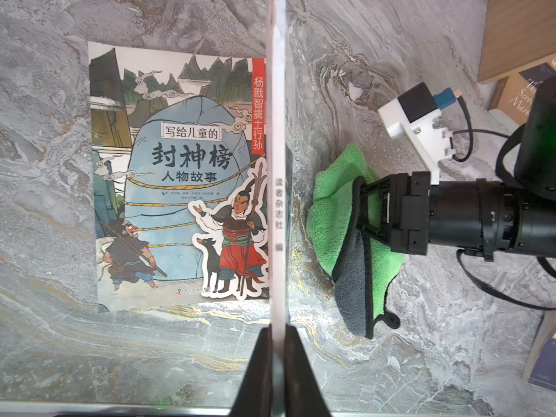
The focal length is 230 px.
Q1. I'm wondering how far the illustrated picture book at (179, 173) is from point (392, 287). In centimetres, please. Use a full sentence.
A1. Taking depth into account, point (392, 287) and the illustrated picture book at (179, 173) are 31.2 cm apart.

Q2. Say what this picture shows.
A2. A black robot gripper holds a green and grey cloth on a marbled surface, near an illustrated book with a Chinese title.

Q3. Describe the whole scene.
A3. A black robot gripper is holding a green and dark grey cloth on a grey marbled surface. To the left lies an illustrated book with Chinese writing on its cover, and a pale upright strip crosses the middle of the view. Parts of other items show along the right edge.

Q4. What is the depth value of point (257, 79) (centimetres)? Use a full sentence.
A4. Point (257, 79) is at a depth of 25.9 cm.

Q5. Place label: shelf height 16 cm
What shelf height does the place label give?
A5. The label gives a shelf height of 16 cm.

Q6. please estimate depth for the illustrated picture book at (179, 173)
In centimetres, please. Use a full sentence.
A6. The camera depth at the illustrated picture book at (179, 173) is 24.7 cm.

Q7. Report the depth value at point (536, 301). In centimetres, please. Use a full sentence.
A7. The camera sees point (536, 301) at a depth of 41.8 cm.

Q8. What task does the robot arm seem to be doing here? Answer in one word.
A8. Wiping

